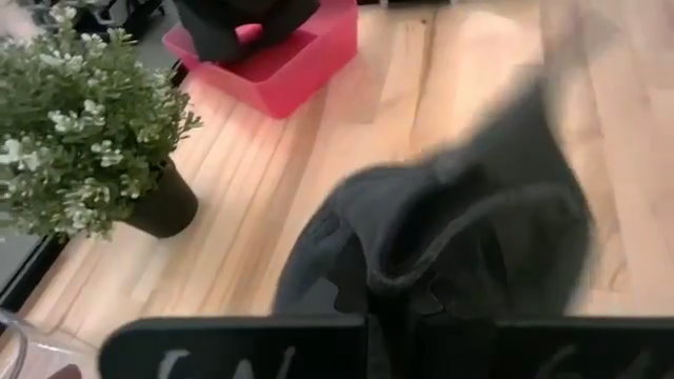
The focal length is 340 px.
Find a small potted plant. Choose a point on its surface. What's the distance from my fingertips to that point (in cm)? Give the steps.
Where the fingertips would meet: at (371, 252), depth ~ 11.0 cm
Small potted plant: at (97, 120), depth ~ 22.6 cm
Forward = object depth - fingertip depth = 22.6 - 11.0 = 11.6 cm
Right of the fingertips ~ -17.2 cm
Down from the fingertips ~ -6.7 cm
Total distance = sqrt(forward**2 + right**2 + down**2) = sqrt(11.6**2 + (-17.2)**2 + (-6.7)**2) = 21.8 cm
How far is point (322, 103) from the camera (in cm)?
45.2
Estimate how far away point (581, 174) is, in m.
0.32
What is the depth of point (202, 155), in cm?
44.8
